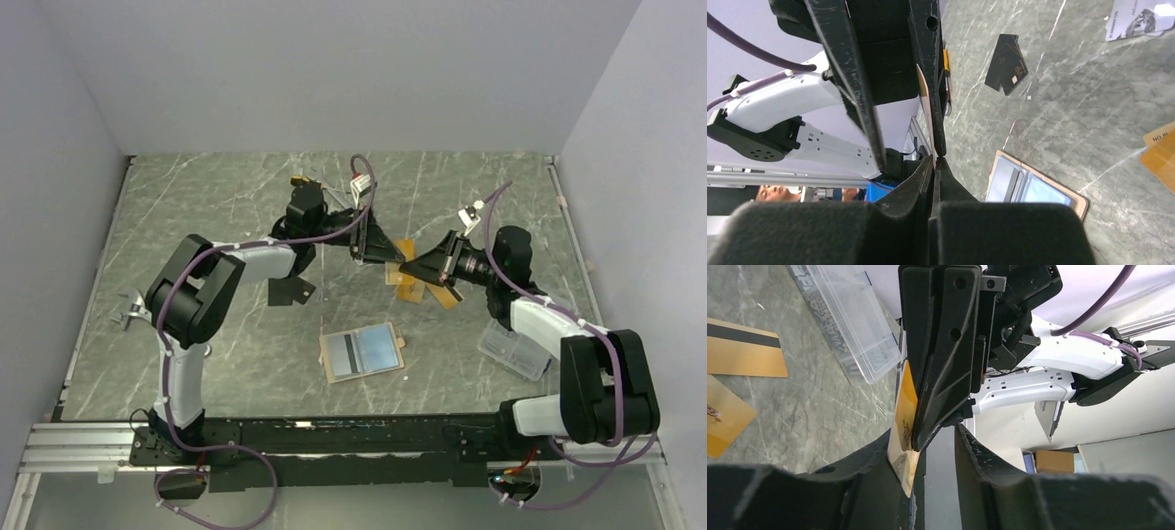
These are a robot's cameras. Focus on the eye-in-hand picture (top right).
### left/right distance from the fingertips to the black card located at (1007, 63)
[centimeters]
right by 10.4

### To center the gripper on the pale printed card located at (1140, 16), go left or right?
right

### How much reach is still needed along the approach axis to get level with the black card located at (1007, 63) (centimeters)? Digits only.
25.2

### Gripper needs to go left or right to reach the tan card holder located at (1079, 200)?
right

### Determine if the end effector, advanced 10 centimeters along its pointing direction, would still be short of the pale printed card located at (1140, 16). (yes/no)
yes

